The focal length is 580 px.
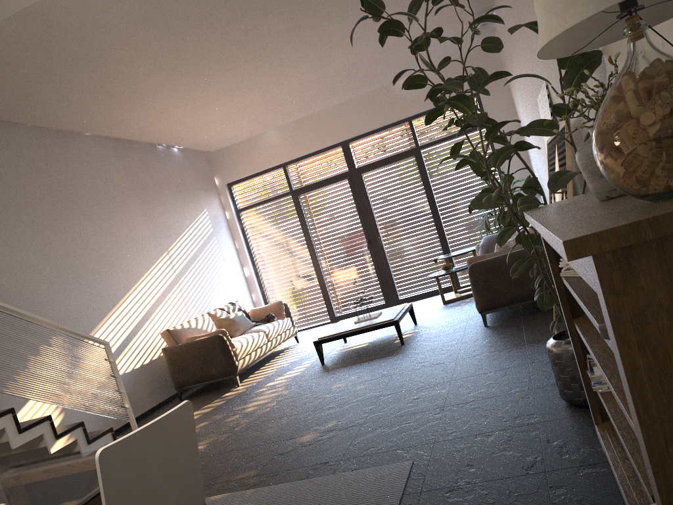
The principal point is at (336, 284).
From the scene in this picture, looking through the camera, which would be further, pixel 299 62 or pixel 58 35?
pixel 299 62

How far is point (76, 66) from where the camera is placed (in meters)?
5.04

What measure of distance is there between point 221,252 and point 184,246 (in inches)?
43.1

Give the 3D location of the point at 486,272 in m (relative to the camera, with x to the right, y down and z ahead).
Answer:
(1.55, -0.12, 6.02)

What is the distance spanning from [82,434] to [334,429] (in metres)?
2.16

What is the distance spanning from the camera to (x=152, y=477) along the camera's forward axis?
1.87 meters

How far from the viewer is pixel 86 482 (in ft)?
7.13

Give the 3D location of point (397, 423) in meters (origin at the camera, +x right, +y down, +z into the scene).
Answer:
(0.41, 0.95, 3.97)

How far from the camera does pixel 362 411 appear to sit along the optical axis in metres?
4.50

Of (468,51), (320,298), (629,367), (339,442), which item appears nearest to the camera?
(629,367)

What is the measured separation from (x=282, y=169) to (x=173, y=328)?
12.9ft

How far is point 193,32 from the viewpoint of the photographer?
5074 mm

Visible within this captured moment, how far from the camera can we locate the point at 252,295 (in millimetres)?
10482

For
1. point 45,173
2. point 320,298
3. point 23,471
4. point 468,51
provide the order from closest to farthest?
point 23,471 < point 468,51 < point 45,173 < point 320,298

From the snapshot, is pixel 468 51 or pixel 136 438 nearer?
pixel 136 438

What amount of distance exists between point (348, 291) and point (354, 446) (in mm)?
6451

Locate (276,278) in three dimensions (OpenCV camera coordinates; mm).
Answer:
(-1085, -109, 10499)

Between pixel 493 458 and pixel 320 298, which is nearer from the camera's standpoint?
pixel 493 458

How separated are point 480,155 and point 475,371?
169 cm

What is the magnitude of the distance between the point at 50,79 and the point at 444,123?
6.01 metres

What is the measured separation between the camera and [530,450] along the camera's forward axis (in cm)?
295

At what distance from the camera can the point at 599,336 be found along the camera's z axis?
7.77ft

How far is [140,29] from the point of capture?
4.71m
